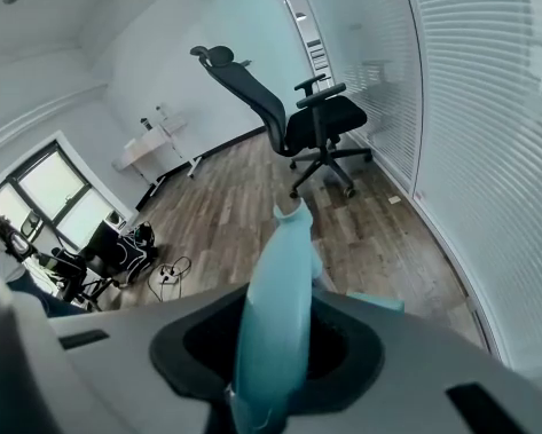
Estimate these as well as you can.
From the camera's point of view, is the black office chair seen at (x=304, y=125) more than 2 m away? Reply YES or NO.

NO

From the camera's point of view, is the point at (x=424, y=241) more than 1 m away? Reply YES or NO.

NO

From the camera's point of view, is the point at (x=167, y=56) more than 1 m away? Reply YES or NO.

YES

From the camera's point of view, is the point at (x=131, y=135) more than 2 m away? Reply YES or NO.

YES

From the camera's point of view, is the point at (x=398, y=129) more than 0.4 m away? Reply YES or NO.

YES

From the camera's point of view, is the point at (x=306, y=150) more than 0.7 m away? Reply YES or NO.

YES

